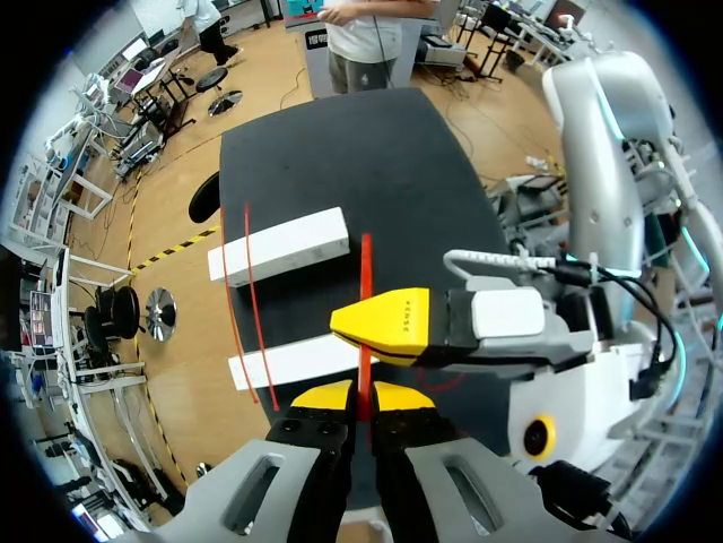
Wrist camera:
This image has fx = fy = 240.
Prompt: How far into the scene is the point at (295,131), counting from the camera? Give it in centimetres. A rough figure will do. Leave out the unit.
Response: 57

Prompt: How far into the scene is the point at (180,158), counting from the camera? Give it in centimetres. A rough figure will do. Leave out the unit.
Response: 141

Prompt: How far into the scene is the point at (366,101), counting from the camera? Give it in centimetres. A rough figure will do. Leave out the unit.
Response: 60

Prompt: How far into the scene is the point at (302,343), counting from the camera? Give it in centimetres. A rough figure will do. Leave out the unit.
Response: 38

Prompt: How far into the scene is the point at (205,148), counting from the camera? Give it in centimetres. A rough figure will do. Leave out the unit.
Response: 142

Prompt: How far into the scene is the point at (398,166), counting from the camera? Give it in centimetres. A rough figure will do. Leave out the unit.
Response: 56

